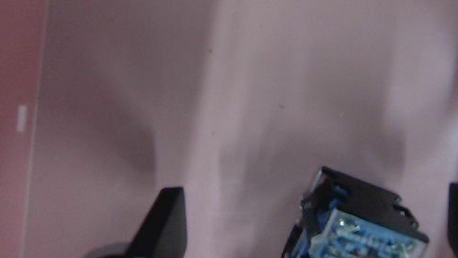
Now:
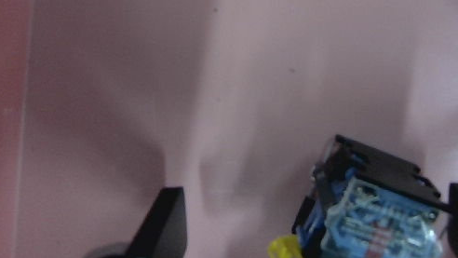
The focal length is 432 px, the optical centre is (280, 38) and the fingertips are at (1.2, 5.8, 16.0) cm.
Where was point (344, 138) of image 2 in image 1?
[330, 169]
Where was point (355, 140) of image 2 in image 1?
[339, 171]
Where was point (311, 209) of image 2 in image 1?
[298, 236]
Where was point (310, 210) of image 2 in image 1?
[298, 237]
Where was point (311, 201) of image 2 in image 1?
[299, 229]
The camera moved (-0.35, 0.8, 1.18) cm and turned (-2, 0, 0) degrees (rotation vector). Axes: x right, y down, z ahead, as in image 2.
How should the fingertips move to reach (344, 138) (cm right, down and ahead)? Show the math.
In image 1: (330, 169)
Lens distortion: small
Corrected for the turn = (330, 169) rotated by (2, 0, 0) degrees = (330, 153)
Shift in y = 153 - 138 = 15 px
Pixels from centre = 153 - 38 = 115 px
Depth = (focal length * move down - pixels from centre * move ahead) / shift = (432 * 0.8 - 115 * 1.18) / 15 = (345.6 - 135.7) / 15 = 209.9 / 15 = 14.0 cm
Right of the camera = (x - centre x) * depth / focal length = (344 - 280) * 14.0 / 432 = 2.1 cm
Down from the camera = (y - centre y) * depth / focal length = (138 - 38) * 14.0 / 432 = 3.2 cm
Offset = (right, down, depth) - fingertips = (2.1, 3.2, 14.0) - (1.2, 5.8, 16.0) = (0.9, -2.6, -2.0) cm
Would closing now pinch that exact spot? no
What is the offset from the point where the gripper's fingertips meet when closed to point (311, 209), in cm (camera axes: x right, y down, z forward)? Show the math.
In image 1: (298, 236)
Lens distortion: small
Corrected for the turn = (298, 236) rotated by (2, 0, 0) degrees = (298, 218)
Shift in x = 298 - 311 = -13 px
Pixels from centre = 298 - 280 = 18 px
Depth = (focal length * move right - pixels from centre * move ahead) / shift = (432 * (-0.35) - 18 * 1.18) / (-13) = (-151.2 - 21.24) / (-13) = -172.44 / (-13) = 13.3 cm
Right of the camera = (x - centre x) * depth / focal length = (311 - 280) * 13.3 / 432 = 1.0 cm
Down from the camera = (y - centre y) * depth / focal length = (209 - 38) * 13.3 / 432 = 5.3 cm
Offset = (right, down, depth) - fingertips = (1.0, 5.3, 13.3) - (1.2, 5.8, 16.0) = (-0.2, -0.5, -2.7) cm
Would closing now pinch that exact spot? maybe
